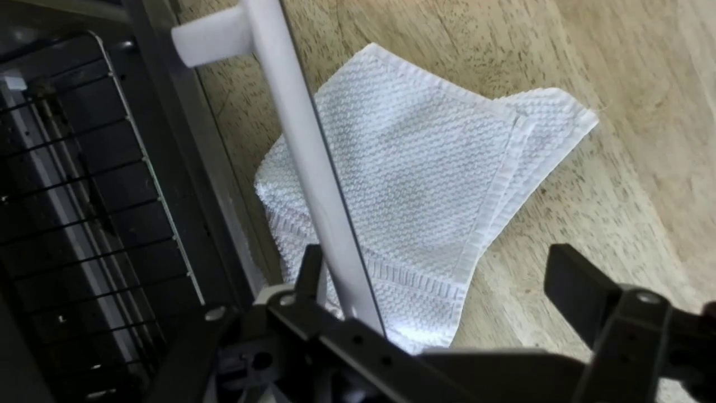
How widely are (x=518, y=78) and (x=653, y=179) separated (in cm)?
11.7

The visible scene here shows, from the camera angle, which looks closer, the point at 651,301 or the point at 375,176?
the point at 651,301

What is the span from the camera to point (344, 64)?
29.2 cm

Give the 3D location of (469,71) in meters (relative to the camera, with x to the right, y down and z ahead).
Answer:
(0.075, -0.092, 0.283)

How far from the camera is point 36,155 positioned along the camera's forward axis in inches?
10.07

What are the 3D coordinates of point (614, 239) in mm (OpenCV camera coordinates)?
(183, 25, 296)

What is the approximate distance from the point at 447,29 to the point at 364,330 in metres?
0.243

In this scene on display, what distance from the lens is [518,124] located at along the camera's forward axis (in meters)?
0.273

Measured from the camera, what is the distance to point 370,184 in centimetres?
28.7

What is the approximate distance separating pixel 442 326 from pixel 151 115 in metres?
0.246

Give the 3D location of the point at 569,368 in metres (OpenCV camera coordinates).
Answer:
(0.047, 0.037, 0.093)

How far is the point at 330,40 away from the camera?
290 millimetres

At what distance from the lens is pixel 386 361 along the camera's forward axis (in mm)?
86

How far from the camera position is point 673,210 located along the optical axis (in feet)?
0.941

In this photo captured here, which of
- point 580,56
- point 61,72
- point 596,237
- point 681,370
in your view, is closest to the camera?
point 681,370

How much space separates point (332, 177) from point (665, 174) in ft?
0.845

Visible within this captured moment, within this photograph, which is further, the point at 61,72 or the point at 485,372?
the point at 61,72

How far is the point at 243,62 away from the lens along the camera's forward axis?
0.986ft

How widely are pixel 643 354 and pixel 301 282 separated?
3.51 inches

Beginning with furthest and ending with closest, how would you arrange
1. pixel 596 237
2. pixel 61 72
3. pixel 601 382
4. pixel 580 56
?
pixel 596 237 → pixel 580 56 → pixel 61 72 → pixel 601 382

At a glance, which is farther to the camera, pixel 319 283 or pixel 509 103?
pixel 509 103

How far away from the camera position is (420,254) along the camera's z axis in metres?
0.296

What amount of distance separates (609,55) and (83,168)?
1.126 feet
